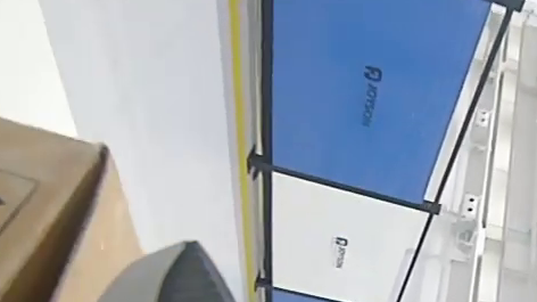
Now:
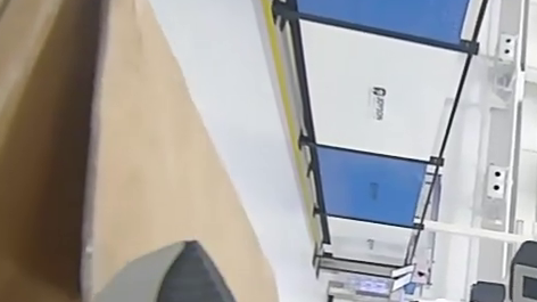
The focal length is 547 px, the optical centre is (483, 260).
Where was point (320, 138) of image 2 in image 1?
[276, 281]
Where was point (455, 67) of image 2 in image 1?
[418, 222]
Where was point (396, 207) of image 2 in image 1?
out of view
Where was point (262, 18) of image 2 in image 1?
[236, 171]
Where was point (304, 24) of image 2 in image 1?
[276, 176]
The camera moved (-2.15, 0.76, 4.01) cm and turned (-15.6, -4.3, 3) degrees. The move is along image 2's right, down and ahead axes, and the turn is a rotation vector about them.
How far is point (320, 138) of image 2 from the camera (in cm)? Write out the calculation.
In image 1: (276, 281)
Lens distortion: small
With the camera's turn undone = (276, 281) rotated by (15.6, 4.3, -3) degrees = (315, 141)
Parallax in x = 315 - 320 = -5 px, too small to triangulate
Depth ≈ 388.1 cm
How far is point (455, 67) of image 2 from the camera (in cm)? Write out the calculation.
In image 1: (418, 222)
Lens distortion: small
With the camera's turn undone = (418, 222) rotated by (15.6, 4.3, -3) degrees = (451, 69)
Parallax in x = 451 - 455 = -4 px, too small to triangulate
Depth ≈ 319.3 cm
